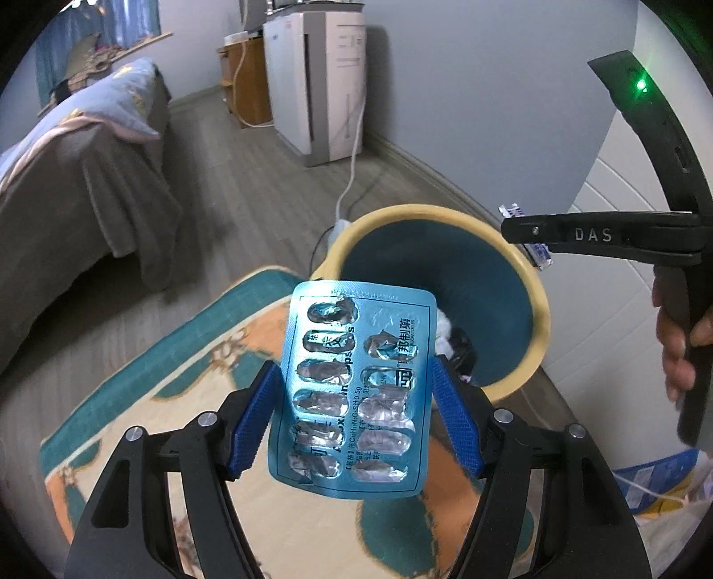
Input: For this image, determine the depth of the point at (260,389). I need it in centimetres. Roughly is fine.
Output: 9 centimetres or so.
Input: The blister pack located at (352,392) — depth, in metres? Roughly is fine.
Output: Around 0.11 metres.
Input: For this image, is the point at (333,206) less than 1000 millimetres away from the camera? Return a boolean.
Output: True
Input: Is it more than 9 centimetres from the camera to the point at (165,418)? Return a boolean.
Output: True
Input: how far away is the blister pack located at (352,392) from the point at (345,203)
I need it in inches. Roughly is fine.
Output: ~29 inches
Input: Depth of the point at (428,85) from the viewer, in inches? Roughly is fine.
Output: It's roughly 23 inches from the lens.
